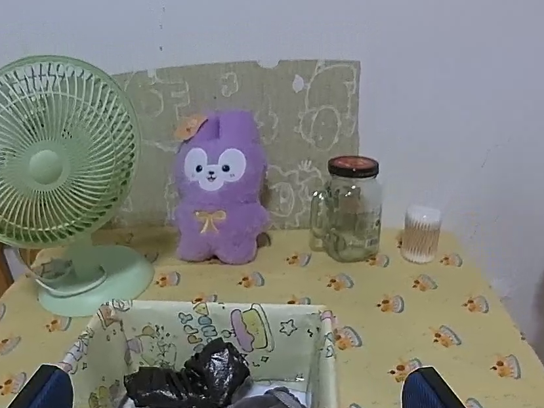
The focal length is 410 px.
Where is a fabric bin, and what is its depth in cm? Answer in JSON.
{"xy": [285, 343], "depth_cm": 33.1}
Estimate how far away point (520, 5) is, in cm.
44.9
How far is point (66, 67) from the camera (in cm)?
34.6
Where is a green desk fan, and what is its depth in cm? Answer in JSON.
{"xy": [44, 142], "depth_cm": 35.4}
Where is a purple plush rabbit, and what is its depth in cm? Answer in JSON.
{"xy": [219, 168], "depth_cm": 55.7}
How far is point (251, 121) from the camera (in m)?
0.579
